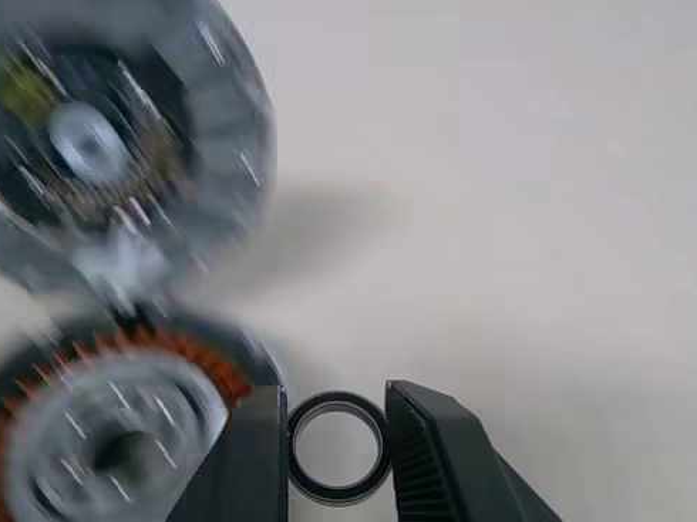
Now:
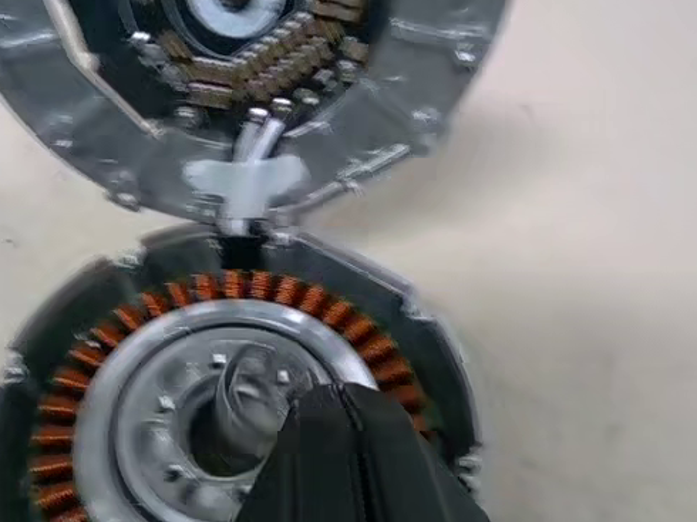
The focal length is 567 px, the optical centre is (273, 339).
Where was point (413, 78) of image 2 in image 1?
[219, 183]
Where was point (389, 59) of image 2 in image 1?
[199, 173]
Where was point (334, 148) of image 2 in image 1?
[178, 235]
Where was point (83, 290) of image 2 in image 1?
[9, 357]
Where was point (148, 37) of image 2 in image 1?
[34, 179]
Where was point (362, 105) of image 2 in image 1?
[189, 205]
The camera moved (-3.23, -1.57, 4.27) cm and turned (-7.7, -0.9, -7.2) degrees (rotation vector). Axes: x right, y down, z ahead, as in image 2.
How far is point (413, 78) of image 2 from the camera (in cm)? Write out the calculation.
In image 1: (219, 183)
Lens distortion: small
Without the rotation = (219, 183) rotated by (7.7, 0.9, 7.2) degrees = (251, 92)
Shift in x = 251 - 413 = -162 px
Pixels from centre = 251 - 273 = -22 px
Depth = (focal length * move right - pixels from centre * move ahead) / shift = (567 * (-3.23) - (-22) * 4.27) / (-162) = (-1831.41 - (-93.94)) / (-162) = -1737.47 / (-162) = 10.7 cm
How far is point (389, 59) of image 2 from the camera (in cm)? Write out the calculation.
In image 1: (199, 173)
Lens distortion: small
Without the rotation = (199, 173) rotated by (7.7, 0.9, 7.2) degrees = (232, 79)
Shift in x = 232 - 389 = -157 px
Pixels from centre = 232 - 273 = -41 px
Depth = (focal length * move right - pixels from centre * move ahead) / shift = (567 * (-3.23) - (-41) * 4.27) / (-157) = (-1831.41 - (-175.07)) / (-157) = -1656.34 / (-157) = 10.5 cm
